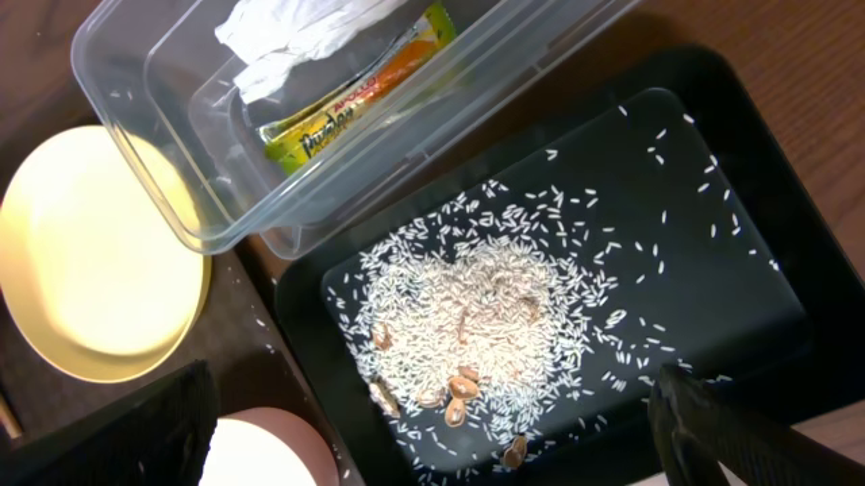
Imagine someone sliding the black tray at x=785, y=350 over to the white napkin at x=280, y=33. Right or left, in the image?

Left.

Relative to the photo, should the black tray at x=785, y=350 be pushed down or up so it arrives at the white napkin at x=280, y=33?

Up.

